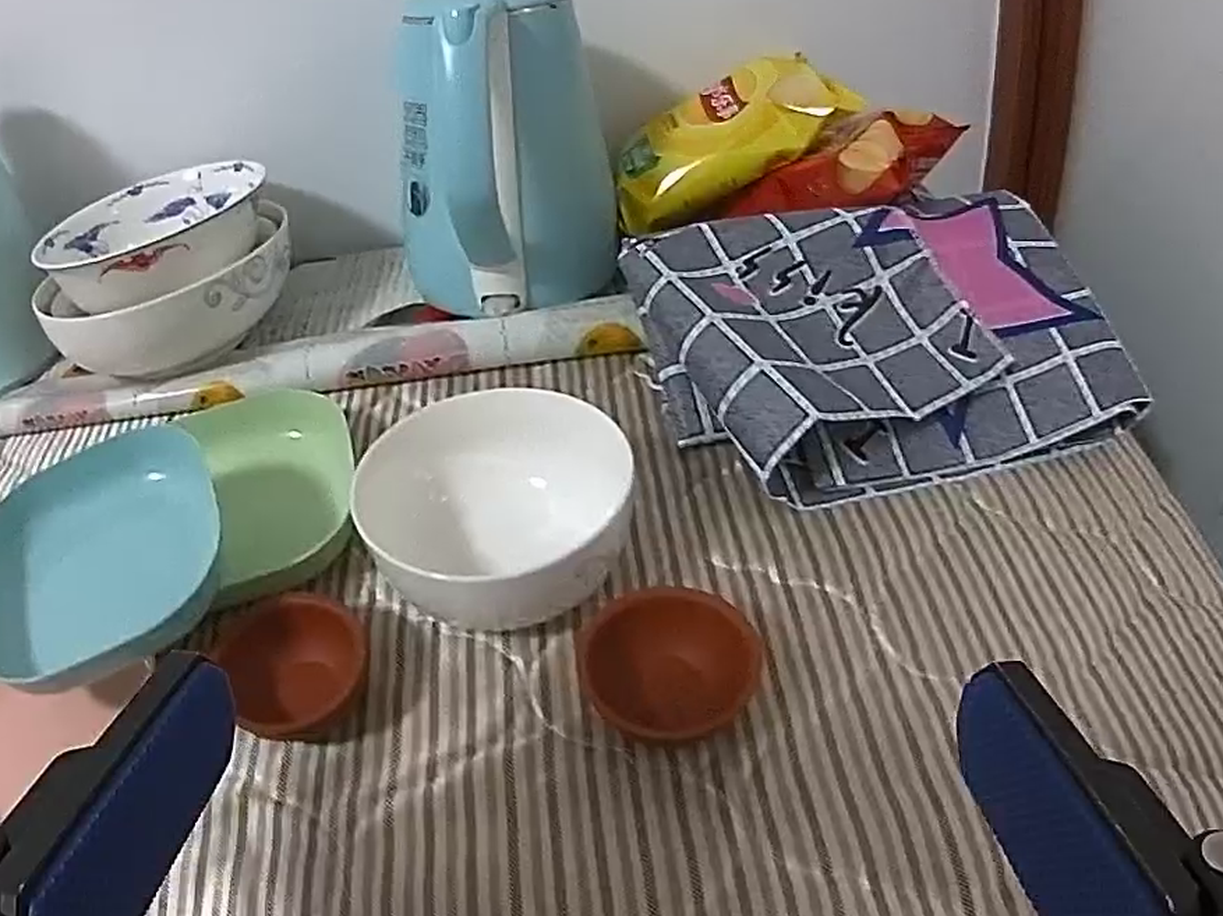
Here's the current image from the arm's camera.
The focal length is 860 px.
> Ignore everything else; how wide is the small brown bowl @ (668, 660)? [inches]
2.8 inches
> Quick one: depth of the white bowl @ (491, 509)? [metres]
0.405 metres
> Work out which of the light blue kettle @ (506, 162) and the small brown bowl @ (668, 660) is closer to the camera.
the small brown bowl
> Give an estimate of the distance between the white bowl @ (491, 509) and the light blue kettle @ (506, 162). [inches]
7.9 inches
